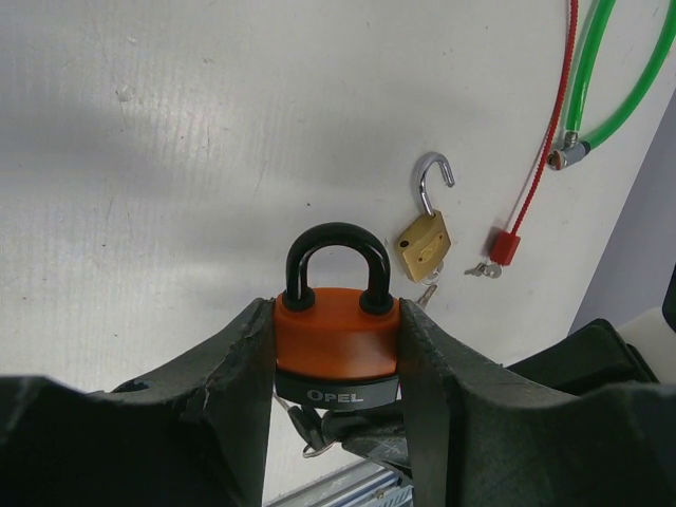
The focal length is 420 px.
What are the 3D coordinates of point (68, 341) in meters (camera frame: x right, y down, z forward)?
(-0.133, 0.041, 0.201)

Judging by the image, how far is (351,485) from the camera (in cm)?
42.9

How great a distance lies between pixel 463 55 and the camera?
0.951 ft

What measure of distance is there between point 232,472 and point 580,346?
0.529ft

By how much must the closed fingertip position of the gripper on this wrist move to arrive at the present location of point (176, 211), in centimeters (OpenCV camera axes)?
(-8.2, -4.1, 6.1)

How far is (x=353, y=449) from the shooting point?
181mm

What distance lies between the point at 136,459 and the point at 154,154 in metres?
0.170

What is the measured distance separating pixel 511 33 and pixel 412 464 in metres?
0.322

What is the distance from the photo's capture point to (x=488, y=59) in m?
0.307

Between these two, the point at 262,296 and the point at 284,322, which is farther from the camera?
the point at 262,296

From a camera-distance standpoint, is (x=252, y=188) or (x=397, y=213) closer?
(x=252, y=188)

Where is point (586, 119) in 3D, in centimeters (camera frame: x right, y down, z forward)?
(26.4, -14.6, 43.5)

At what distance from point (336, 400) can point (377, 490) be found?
0.410 m

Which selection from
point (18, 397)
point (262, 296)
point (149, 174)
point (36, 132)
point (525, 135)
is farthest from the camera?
point (525, 135)

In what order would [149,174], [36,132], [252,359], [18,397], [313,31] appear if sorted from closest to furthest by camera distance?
[18,397] → [252,359] → [36,132] → [149,174] → [313,31]

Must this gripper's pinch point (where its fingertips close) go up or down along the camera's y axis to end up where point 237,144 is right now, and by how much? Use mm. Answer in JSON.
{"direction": "up", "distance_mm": 77}

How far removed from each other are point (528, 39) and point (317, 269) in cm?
25.0

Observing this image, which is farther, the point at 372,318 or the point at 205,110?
the point at 205,110

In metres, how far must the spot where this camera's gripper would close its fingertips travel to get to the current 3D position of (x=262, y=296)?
0.124

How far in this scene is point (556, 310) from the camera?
596 millimetres

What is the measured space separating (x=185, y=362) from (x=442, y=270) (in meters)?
0.316

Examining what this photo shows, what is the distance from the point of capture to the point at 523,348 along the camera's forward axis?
0.574 metres

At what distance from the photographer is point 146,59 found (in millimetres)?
176

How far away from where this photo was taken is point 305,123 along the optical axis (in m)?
0.235

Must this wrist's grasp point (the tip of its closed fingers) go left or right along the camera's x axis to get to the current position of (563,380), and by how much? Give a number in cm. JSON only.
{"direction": "right", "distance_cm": 9.6}

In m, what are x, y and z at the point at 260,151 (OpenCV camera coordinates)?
(-0.042, -0.058, 0.225)

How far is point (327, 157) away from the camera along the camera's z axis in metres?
0.254
